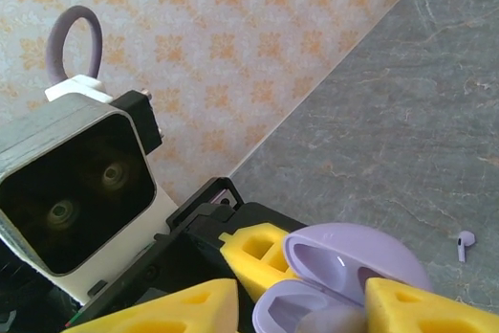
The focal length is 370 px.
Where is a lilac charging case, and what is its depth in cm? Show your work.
Position in the image: (333, 257)
Edge pixels: (254, 327), (396, 239)
Apparent size = sqrt((396 - 254)^2 + (327 - 239)^2) = 167 px
Real size ≈ 4.7 cm
Depth = focal length * real size / apparent size = 370 * 4.7 / 167 = 10.4 cm
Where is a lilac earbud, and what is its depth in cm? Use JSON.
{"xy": [465, 238], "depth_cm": 38.6}
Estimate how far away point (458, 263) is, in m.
0.385
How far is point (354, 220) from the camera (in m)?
0.491
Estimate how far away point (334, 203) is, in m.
0.527
